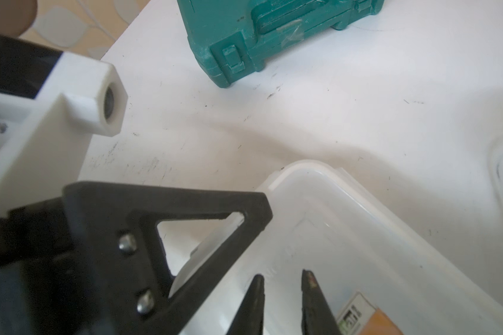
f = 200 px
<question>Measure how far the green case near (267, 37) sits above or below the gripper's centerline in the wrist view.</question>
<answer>up 12 cm</answer>
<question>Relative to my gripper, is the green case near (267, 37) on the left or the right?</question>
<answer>left</answer>
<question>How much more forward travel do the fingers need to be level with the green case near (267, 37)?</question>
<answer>around 21 cm</answer>
